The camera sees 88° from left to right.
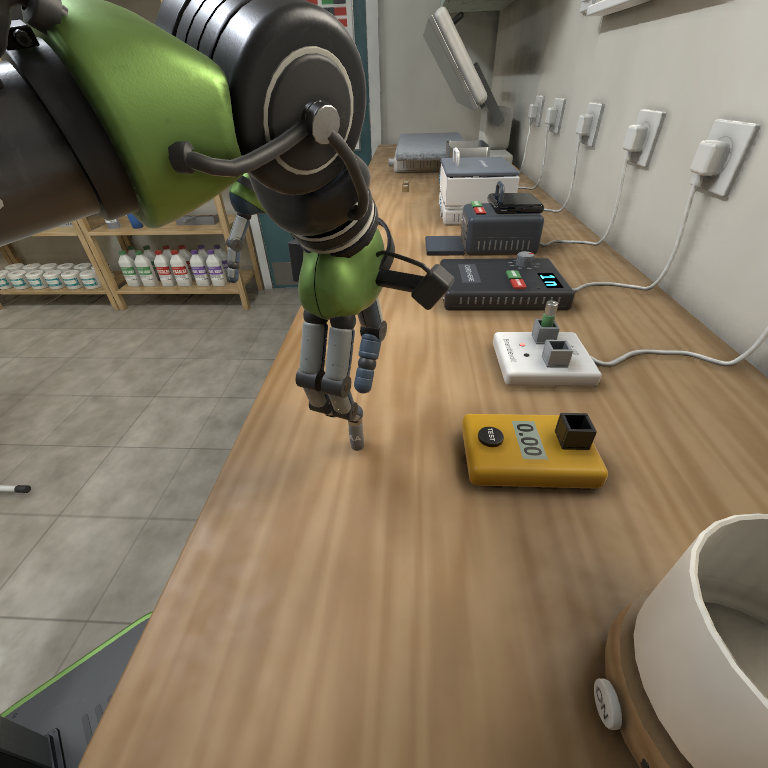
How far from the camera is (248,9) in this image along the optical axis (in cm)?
14.8

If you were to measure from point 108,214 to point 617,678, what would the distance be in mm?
338

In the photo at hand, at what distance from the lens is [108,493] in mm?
1480

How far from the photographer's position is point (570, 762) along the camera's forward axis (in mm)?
216

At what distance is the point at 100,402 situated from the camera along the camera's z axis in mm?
1911

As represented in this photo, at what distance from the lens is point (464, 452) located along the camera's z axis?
0.397 meters

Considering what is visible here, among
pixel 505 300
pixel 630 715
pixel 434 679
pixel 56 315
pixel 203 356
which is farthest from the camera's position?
pixel 56 315

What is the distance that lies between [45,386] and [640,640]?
8.568 feet

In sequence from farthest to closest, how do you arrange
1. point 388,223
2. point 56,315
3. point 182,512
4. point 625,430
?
1. point 56,315
2. point 182,512
3. point 388,223
4. point 625,430

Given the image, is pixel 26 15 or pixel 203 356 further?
pixel 203 356

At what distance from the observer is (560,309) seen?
0.622m

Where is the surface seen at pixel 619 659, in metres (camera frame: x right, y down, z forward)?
(0.131, 0.154, 0.221)

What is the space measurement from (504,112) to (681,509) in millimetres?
1662

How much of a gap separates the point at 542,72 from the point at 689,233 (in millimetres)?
1062

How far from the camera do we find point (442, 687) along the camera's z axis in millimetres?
244

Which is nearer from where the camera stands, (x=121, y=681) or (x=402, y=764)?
(x=402, y=764)

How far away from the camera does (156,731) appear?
23.1 centimetres

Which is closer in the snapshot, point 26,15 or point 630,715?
point 26,15

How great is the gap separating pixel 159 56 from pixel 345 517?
31.0 cm

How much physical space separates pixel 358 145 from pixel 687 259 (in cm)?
217.2

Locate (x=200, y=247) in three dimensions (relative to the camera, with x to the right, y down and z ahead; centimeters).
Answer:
(-119.8, -89.1, 258.2)

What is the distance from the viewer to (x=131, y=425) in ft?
5.823

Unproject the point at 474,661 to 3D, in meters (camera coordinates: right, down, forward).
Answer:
(0.058, 0.179, 0.255)
